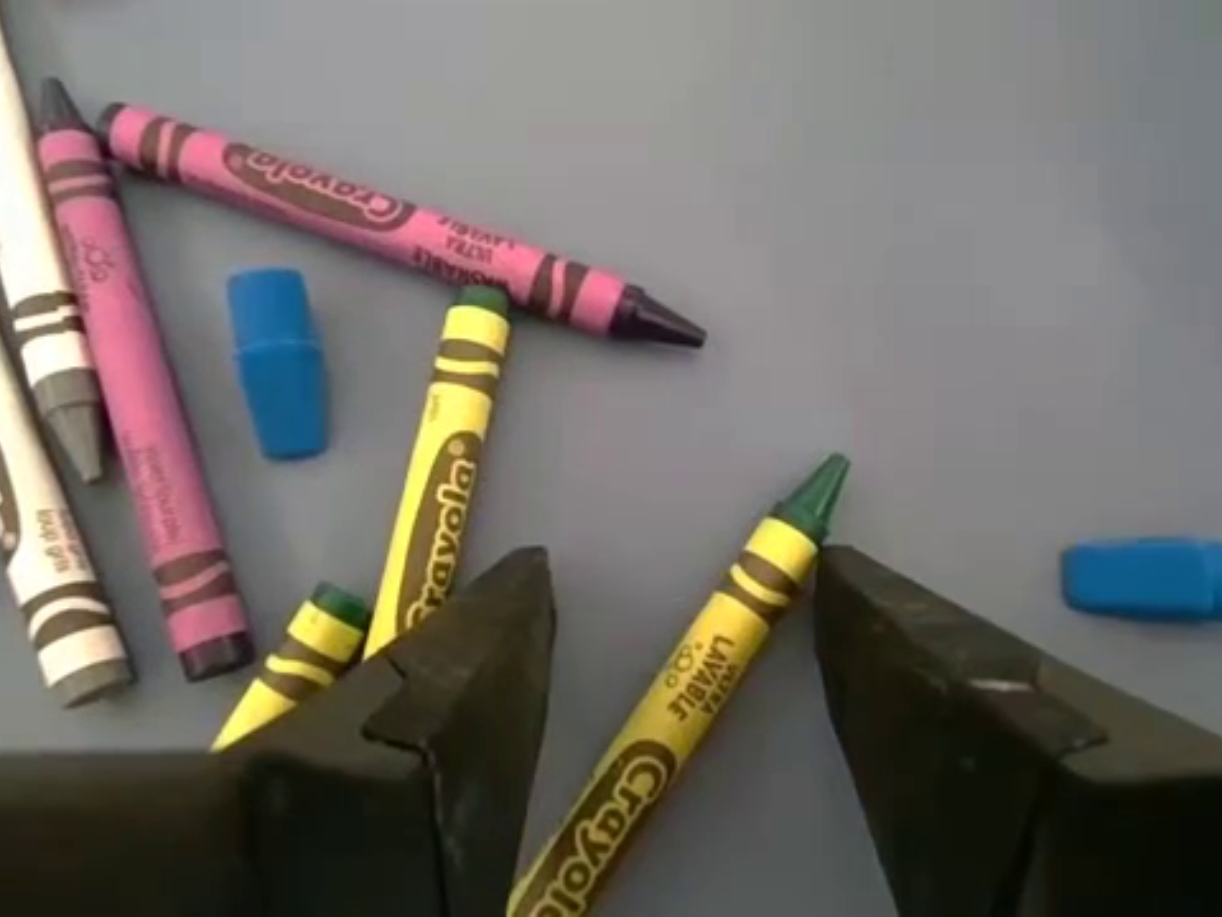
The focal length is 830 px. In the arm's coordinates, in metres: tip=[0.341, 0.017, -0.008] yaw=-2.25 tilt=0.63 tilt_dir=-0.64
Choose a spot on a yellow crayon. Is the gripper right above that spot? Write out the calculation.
Yellow crayon: at (645, 739)
Where the gripper would land: (687, 597)
Offset right in the picture ≈ -0.006 m
Offset up in the picture ≈ -0.018 m
Picture right, in the arm's axes = (cos(yaw), sin(yaw)) = (cos(-2.25), sin(-2.25)) = (-0.628, -0.778)
Picture up, in the arm's axes = (-sin(yaw), cos(yaw)) = (0.778, -0.628)
Move = offset right × picture right + offset up × picture up = -0.006 × (-0.628, -0.778) + (-0.018) × (0.778, -0.628) = (-0.010, 0.016) m
New position = tip + move = (0.341, 0.017) + (-0.010, 0.016) = (0.331, 0.033) m
Length of the move = √((-0.010)² + 0.016²) = 0.019 m
Lined up (within 0.02 m)? 0.019 < 0.02, so yes
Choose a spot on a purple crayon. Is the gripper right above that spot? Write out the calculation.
Purple crayon: at (210, 635)
Where the gripper would land: (687, 597)
Offset right in the picture ≈ -0.059 m
Offset up in the picture ≈ -0.007 m
Picture right, in the arm's axes = (cos(yaw), sin(yaw)) = (cos(-2.25), sin(-2.25)) = (-0.628, -0.778)
Picture up, in the arm's axes = (-sin(yaw), cos(yaw)) = (0.778, -0.628)
Move = offset right × picture right + offset up × picture up = -0.059 × (-0.628, -0.778) + (-0.007) × (0.778, -0.628) = (0.032, 0.050) m
New position = tip + move = (0.341, 0.017) + (0.032, 0.050) = (0.373, 0.067) m
Length of the move = √(0.032² + 0.050²) = 0.059 m
Lined up (within 0.02 m)? 0.059 ≥ 0.02, so no
